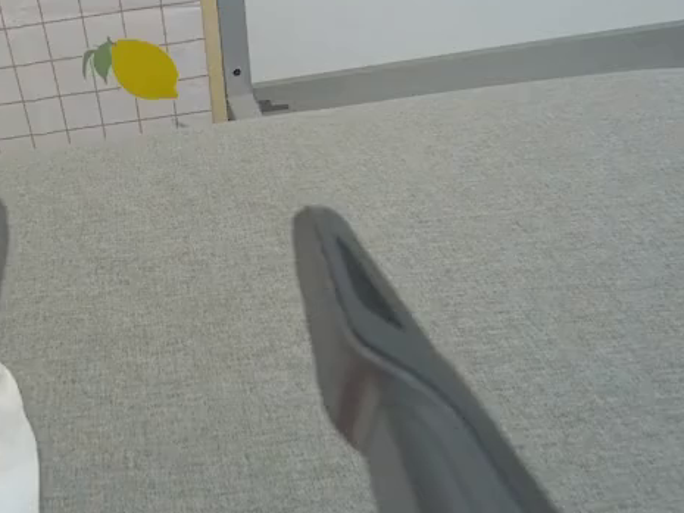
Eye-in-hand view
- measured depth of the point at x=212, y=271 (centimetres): 30.2
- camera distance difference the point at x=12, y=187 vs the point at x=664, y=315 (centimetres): 6.9
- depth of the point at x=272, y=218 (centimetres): 33.5
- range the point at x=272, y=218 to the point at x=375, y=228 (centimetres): 4.4
